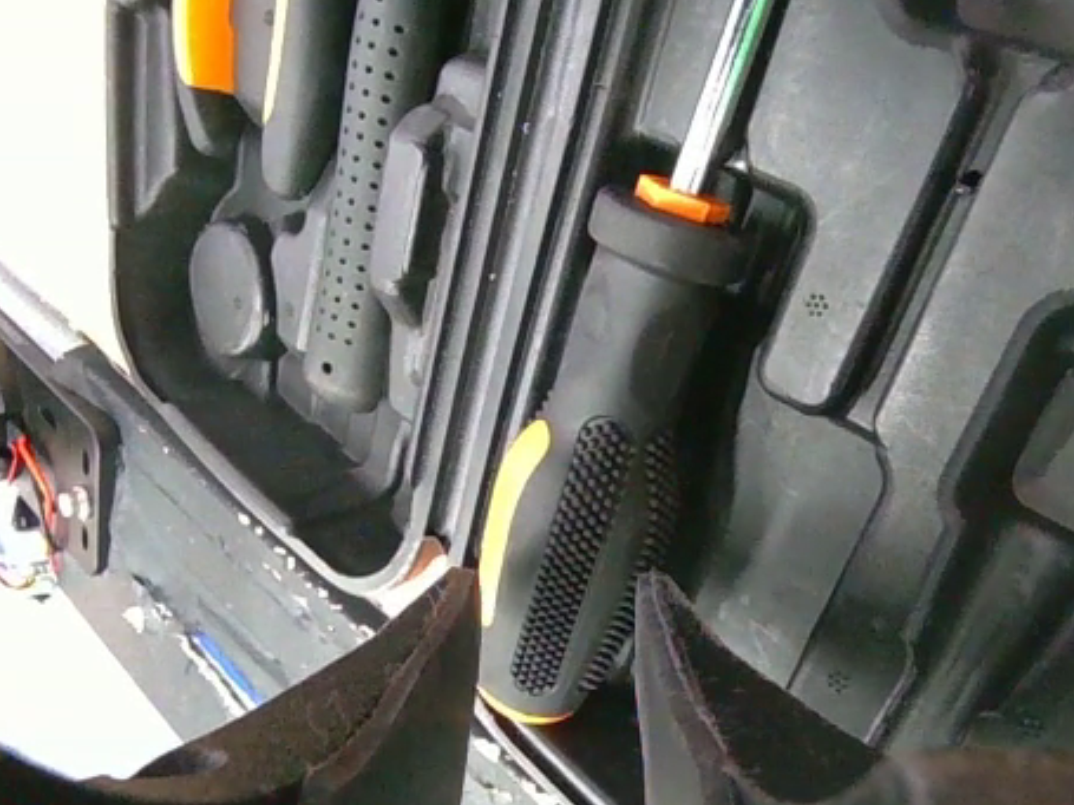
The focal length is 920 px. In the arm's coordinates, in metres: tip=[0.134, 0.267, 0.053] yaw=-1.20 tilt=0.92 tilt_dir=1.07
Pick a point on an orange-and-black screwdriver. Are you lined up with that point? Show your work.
Orange-and-black screwdriver: at (584, 494)
Where the gripper would land, going straight down: (609, 575)
Offset right in the image: about -0.003 m
Offset up in the image: about 0.015 m
Image right, in the arm's axes = (cos(yaw), sin(yaw)) = (cos(-1.20), sin(-1.20)) = (0.362, -0.932)
Image up, in the arm's axes = (-sin(yaw), cos(yaw)) = (0.932, 0.362)
Move = offset right * image right + offset up * image up = -0.003 * (0.362, -0.932) + 0.015 * (0.932, 0.362) = (0.013, 0.008) m
Target = tip + move = (0.134, 0.267) + (0.013, 0.008) = (0.147, 0.275) m
Distance to move = sqrt(0.013^2 + 0.008^2) = 0.015 m
Lined up (within 0.02 m)? 0.015 < 0.02, so yes
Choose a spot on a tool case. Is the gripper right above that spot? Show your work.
Tool case: at (1018, 433)
Where the gripper would land, going straight down: (609, 575)
Offset right in the image: about 0.061 m
Offset up in the image: about 0.031 m
Image right, in the arm's axes = (cos(yaw), sin(yaw)) = (cos(-1.20), sin(-1.20)) = (0.362, -0.932)
Image up, in the arm's axes = (-sin(yaw), cos(yaw)) = (0.932, 0.362)
Move = offset right * image right + offset up * image up = 0.061 * (0.362, -0.932) + 0.031 * (0.932, 0.362) = (0.051, -0.046) m
Target = tip + move = (0.134, 0.267) + (0.051, -0.046) = (0.185, 0.221) m
Distance to move = sqrt(0.051^2 + (-0.046)^2) = 0.069 m
Lined up (within 0.02 m)? 0.069 >= 0.02, so no
